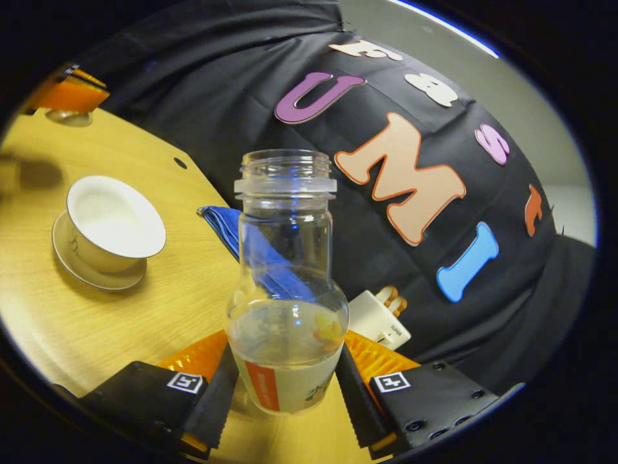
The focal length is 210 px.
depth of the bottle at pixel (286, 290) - 83 millimeters.
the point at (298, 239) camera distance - 83 millimeters.
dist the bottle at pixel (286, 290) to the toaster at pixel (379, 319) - 336 millimeters.
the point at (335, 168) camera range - 570 millimeters.
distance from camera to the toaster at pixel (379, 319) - 342 millimeters.
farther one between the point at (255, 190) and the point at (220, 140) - The point at (220, 140).
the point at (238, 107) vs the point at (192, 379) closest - The point at (192, 379).
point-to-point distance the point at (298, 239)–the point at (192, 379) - 86 millimeters.
